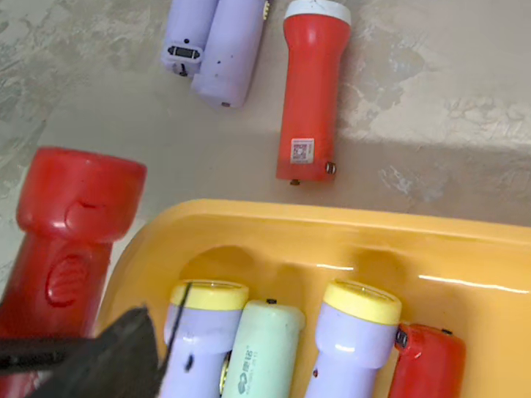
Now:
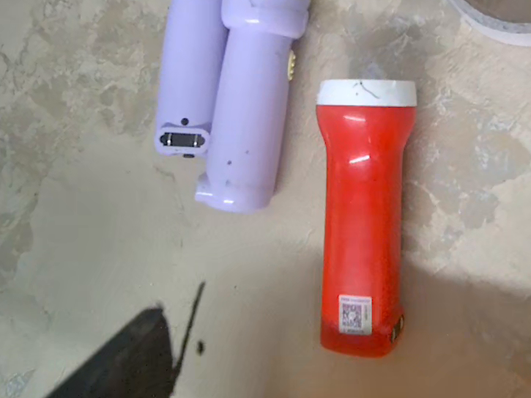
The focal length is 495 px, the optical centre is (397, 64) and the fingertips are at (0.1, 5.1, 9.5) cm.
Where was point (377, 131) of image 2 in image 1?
[325, 31]
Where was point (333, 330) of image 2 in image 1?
[285, 163]
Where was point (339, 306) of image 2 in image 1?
[291, 146]
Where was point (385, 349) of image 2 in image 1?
[322, 178]
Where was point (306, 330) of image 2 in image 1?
[263, 177]
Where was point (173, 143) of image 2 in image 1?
[176, 53]
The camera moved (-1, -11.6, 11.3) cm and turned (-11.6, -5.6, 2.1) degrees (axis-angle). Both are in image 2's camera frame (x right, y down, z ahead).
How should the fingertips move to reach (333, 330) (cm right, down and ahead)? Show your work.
Same point in image 1: (285, 163)
Lens distortion: small
With the camera's turn undone = (285, 163) rotated by (11.6, 5.6, -2.1) degrees = (339, 64)
Parallax in y = 64 - 330 = -266 px
Pixels from centre = 64 - 64 = 0 px
Depth = (focal length * move down - pixels from centre * move ahead) / parallax = (495 * (-11.6) - 0 * 11.3) / (-266) = (-5742 - 0) / (-266) = -5742 / (-266) = 21.6 cm
Right of the camera ~ -2.8 cm
Down from the camera ~ 10.8 cm
Offset = (right, down, depth) - fingertips = (-2.8, 10.8, 21.6) - (0.1, 5.1, 9.5) = (-2.9, 5.7, 12.1) cm
Between the fingers? no
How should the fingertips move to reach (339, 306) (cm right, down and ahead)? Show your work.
Same point in image 1: (291, 146)
Lens distortion: small
With the camera's turn undone = (291, 146) rotated by (11.6, 5.6, -2.1) degrees = (343, 47)
Parallax in y = 47 - 306 = -259 px
Pixels from centre = 47 - 64 = -17 px
Depth = (focal length * move down - pixels from centre * move ahead) / parallax = (495 * (-11.6) - (-17) * 11.3) / (-259) = (-5742 - (-192.1)) / (-259) = -5549.9 / (-259) = 21.4 cm
Right of the camera ~ -2.5 cm
Down from the camera ~ 9.7 cm
Offset = (right, down, depth) - fingertips = (-2.5, 9.7, 21.4) - (0.1, 5.1, 9.5) = (-2.6, 4.6, 11.9) cm
Between the fingers? no
